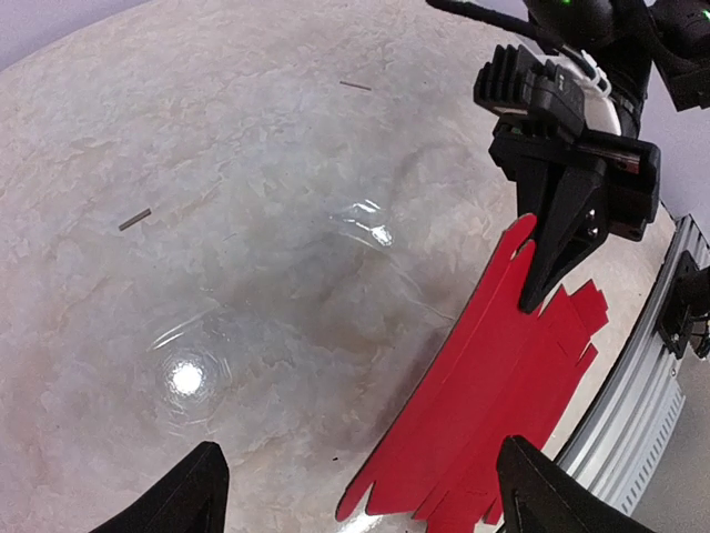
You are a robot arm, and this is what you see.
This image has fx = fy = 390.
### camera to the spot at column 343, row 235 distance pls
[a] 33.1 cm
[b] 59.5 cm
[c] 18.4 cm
a

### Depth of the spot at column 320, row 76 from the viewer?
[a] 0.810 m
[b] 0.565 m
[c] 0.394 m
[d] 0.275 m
c

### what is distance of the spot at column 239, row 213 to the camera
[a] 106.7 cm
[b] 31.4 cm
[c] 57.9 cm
b

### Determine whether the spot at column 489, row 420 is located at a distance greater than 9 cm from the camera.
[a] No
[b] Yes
b

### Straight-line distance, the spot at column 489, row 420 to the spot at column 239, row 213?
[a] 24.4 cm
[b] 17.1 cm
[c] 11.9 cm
a

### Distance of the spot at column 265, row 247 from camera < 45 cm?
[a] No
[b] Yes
b

